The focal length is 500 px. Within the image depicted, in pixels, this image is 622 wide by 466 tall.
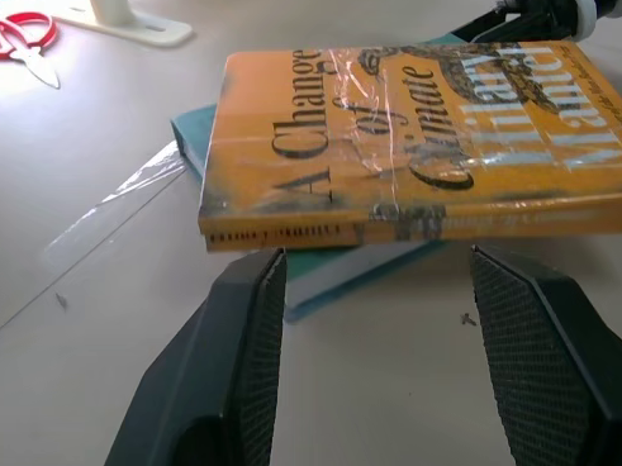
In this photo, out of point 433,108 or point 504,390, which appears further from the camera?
point 433,108

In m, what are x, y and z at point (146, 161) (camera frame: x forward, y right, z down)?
(0.333, -0.109, -0.048)

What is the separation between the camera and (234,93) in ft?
0.937

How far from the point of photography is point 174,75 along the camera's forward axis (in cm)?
40.9

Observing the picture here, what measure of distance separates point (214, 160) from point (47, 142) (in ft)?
0.583

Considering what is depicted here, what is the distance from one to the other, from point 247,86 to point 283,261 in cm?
21.2

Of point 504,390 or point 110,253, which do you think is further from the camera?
point 110,253

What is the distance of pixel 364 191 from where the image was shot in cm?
22.4

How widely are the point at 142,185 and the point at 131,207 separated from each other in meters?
0.019

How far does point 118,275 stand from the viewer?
0.886ft

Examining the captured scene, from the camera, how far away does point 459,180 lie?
226 mm

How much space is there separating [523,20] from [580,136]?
6.21 inches

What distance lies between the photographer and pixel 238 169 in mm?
239

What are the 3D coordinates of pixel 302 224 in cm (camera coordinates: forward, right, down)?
(21.7, -0.4, -0.4)

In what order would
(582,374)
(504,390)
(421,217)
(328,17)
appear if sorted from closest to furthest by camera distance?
(582,374), (504,390), (421,217), (328,17)

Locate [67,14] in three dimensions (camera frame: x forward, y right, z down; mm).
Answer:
(487, -237, -214)

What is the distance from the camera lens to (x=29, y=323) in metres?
0.251

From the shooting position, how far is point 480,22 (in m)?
0.377

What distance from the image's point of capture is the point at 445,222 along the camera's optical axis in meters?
0.216

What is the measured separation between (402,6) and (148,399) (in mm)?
495

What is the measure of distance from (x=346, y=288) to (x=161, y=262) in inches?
4.00

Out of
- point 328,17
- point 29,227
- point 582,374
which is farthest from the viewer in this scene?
point 328,17
